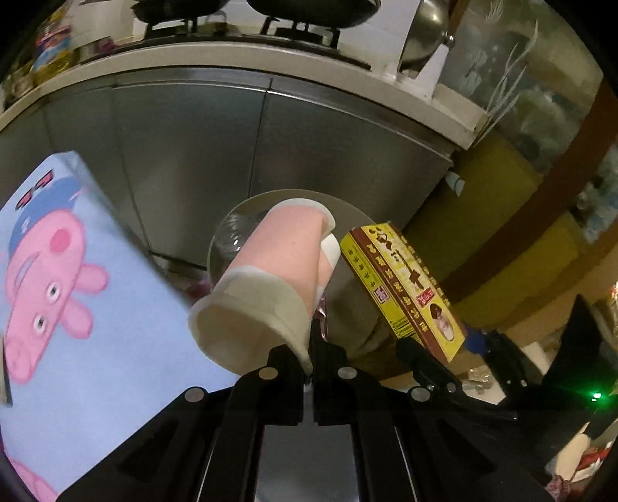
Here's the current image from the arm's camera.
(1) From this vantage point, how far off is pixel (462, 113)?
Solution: About 31.1 cm
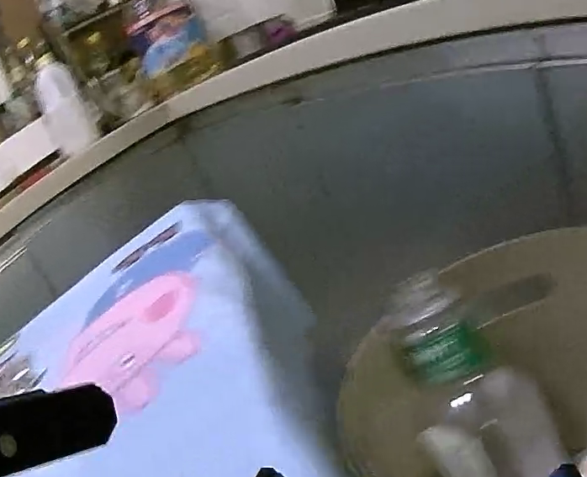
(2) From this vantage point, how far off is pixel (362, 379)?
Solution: About 25.3 cm
